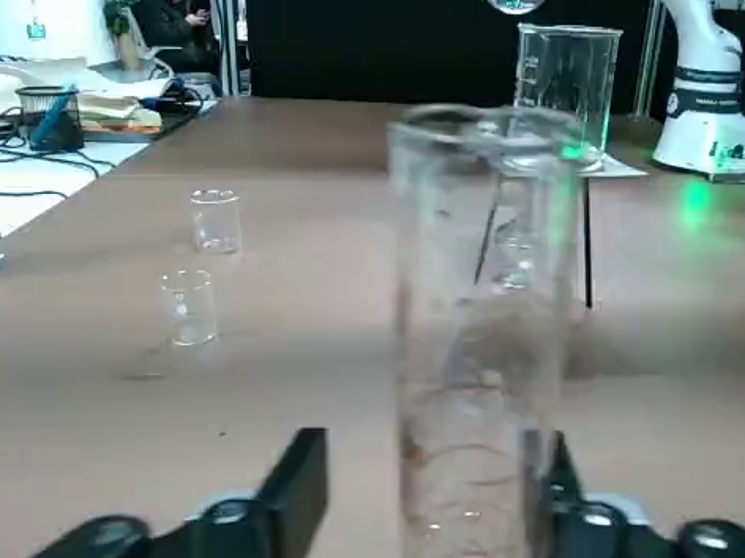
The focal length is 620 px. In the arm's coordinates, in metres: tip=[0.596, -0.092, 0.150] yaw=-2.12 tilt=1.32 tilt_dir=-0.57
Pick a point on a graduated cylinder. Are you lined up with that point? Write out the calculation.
Graduated cylinder: pixel (479, 278)
Where the gripper would land, going straight down: (432, 454)
Error right in the image ≈ 0.008 m
Error up in the image ≈ -0.017 m, after correcting for the viewing angle (in raw pixels, the point is above the landing spot)
Image right, in the arm's axes = (cos(yaw), sin(yaw)) = (cos(-2.12), sin(-2.12)) = (-0.522, -0.853)
Image up, in the arm's axes = (-sin(yaw), cos(yaw)) = (0.853, -0.522)
Move = error right · image right + error up · image up = 0.008 · (-0.522, -0.853) + (-0.017) · (0.853, -0.522) = (-0.019, 0.002) m
Target = tip + move = (0.596, -0.092) + (-0.019, 0.002) = (0.577, -0.090) m
Length of the move = √((-0.019)² + 0.002²) = 0.019 m
Lined up (within 0.02 m)? 0.019 < 0.02, so yes
